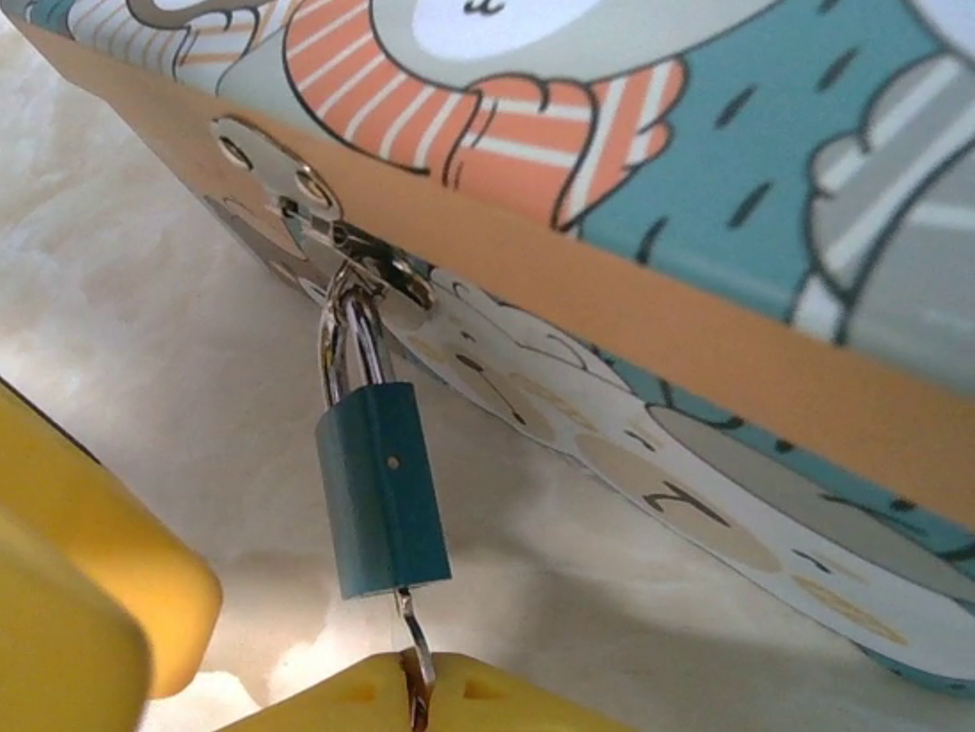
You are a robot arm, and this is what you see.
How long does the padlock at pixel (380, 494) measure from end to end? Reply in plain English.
The overall length of the padlock at pixel (380, 494) works out to 44 mm.
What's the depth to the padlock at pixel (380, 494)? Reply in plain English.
The scene depth at the padlock at pixel (380, 494) is 89 mm.
